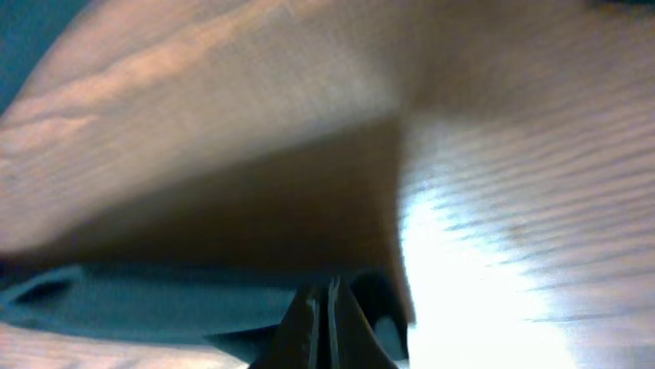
Work out how far the point at (x=162, y=163) is from the camera's viewpoint. Measure in centimeters. Tell me briefly.
=> Somewhere near 19.4 cm.
Which is farther away in this picture, the point at (x=81, y=239) or the point at (x=184, y=70)? Answer in a sentence.
=> The point at (x=81, y=239) is further.
Checking: how far is the point at (x=215, y=21) from my camera right now in centimeters? Tell me briefly.
=> About 15.6 cm from the camera.
Give the depth of the point at (x=155, y=290) relative to the camera. Measure in centimeters. Tell me briefly.
=> 22.5 cm or so.
The point at (x=64, y=269) nearer to the lens than the point at (x=617, y=324)?
=> no
Estimate how far the point at (x=617, y=324) lies from the point at (x=64, y=269) in the physical scene. Measure in centimeters. Tell me briefly.
=> roughly 34.7 cm
